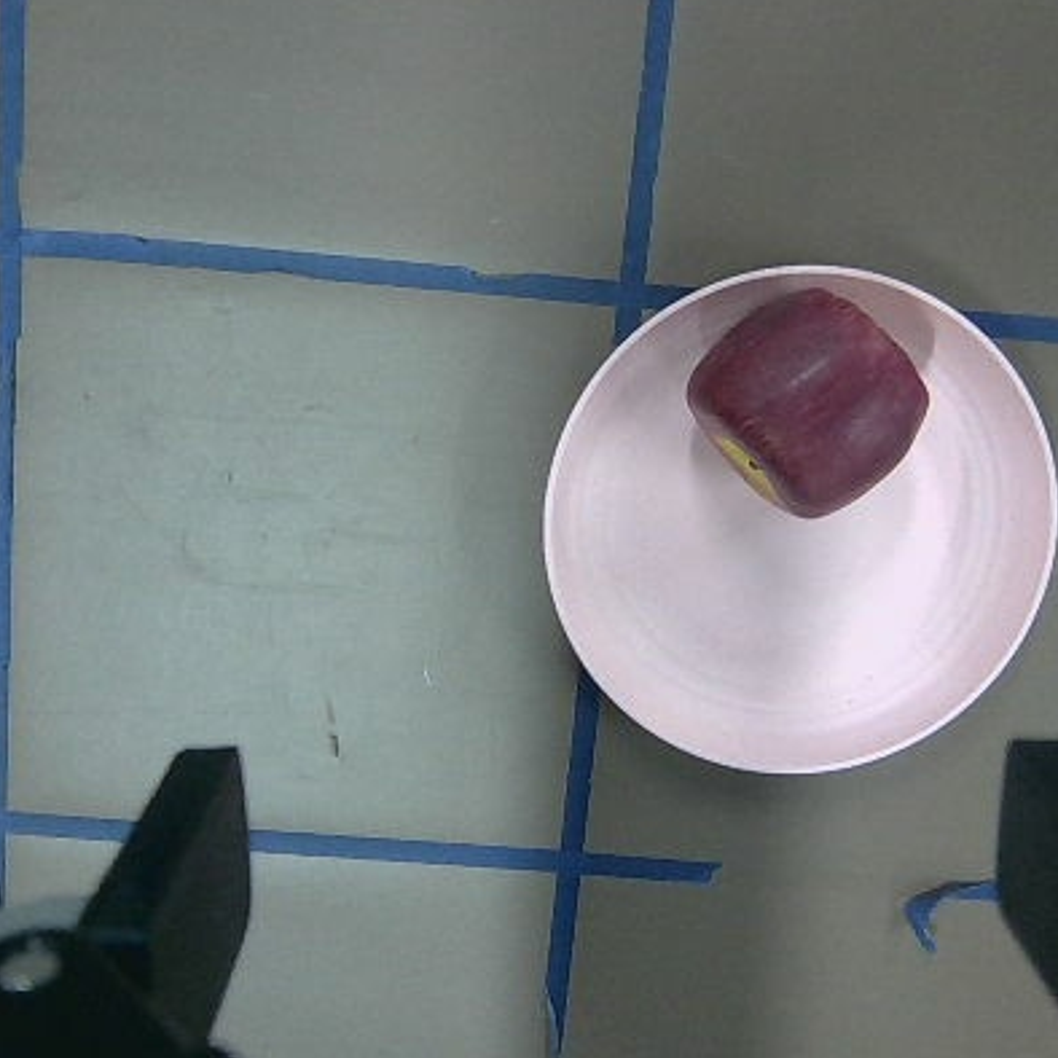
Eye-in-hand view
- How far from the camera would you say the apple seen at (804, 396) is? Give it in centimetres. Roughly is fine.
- About 42 centimetres.
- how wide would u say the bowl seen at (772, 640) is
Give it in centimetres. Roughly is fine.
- It measures about 20 centimetres.
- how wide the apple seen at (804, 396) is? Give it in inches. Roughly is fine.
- Around 3 inches, I'd say.
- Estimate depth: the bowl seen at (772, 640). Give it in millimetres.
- 509 millimetres.
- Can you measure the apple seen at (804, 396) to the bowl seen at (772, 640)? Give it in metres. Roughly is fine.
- That's roughly 0.13 metres.
